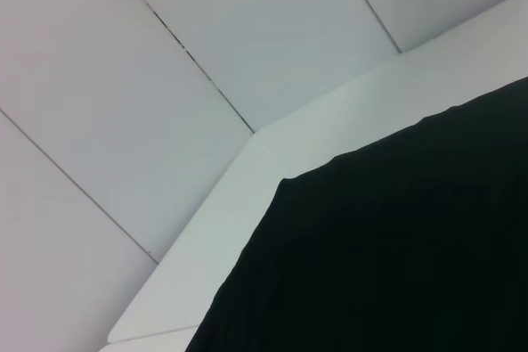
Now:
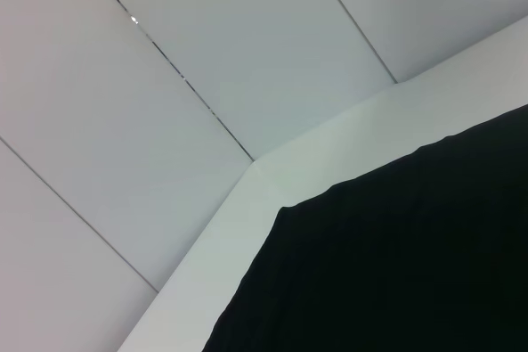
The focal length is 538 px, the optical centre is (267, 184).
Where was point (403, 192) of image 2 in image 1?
[405, 164]
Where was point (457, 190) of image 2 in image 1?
[460, 162]
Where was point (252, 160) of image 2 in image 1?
[252, 132]
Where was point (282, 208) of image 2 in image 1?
[283, 179]
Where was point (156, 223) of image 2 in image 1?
[156, 195]
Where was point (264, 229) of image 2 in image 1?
[264, 201]
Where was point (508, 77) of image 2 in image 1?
[515, 47]
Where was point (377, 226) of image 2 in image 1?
[379, 199]
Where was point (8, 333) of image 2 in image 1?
[8, 303]
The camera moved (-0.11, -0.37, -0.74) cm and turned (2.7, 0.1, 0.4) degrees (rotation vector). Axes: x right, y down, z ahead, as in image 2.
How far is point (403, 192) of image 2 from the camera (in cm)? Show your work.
Match in image 1: (405, 164)
Lens distortion: small
Without the rotation = (405, 164) rotated by (-2.7, -0.1, -0.4) degrees = (404, 188)
Disparity in y = 188 − 192 = -4 px, too small to triangulate
Depth by eye ≈ 62.3 cm
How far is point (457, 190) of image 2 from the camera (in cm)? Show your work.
Match in image 1: (460, 162)
Lens distortion: small
Without the rotation = (460, 162) rotated by (-2.7, -0.1, -0.4) degrees = (459, 186)
Disparity in y = 186 − 190 = -4 px, too small to triangulate
Depth by eye ≈ 55.1 cm
